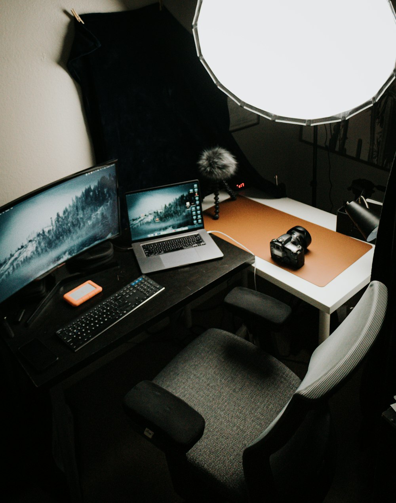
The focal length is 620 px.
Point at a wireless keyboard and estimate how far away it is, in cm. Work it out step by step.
Pixel: (108, 312)
Edge pixels: (64, 341), (154, 282)
Size in pixels = √((154 − 64)² + (341 − 282)²) = 108 px
Actual size ≈ 35.9 cm
Depth = focal length × actual size / size in pixels = 620 × 35.9 / 108 = 206.1 cm
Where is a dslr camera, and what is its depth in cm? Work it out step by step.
Pixel: (291, 247)
Edge pixels: (278, 261), (306, 230)
Size in pixels = √((306 − 278)² + (261 − 230)²) = 42 px
Actual size ≈ 15.2 cm
Depth = focal length × actual size / size in pixels = 620 × 15.2 / 42 = 224.4 cm
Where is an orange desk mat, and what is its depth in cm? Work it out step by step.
Pixel: (277, 223)
Edge pixels: (206, 210), (354, 261)
Size in pixels = √((354 − 206)² + (261 − 210)²) = 157 px
Actual size ≈ 60.3 cm
Depth = focal length × actual size / size in pixels = 620 × 60.3 / 157 = 238.1 cm
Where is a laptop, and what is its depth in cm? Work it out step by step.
Pixel: (168, 227)
Edge pixels: (145, 189), (191, 262)
Size in pixels = √((191 − 145)² + (262 − 189)²) = 86 px
Actual size ≈ 32.7 cm
Depth = focal length × actual size / size in pixels = 620 × 32.7 / 86 = 235.7 cm
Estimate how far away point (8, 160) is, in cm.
214.1
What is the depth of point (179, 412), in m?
1.73
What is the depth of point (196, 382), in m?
2.00
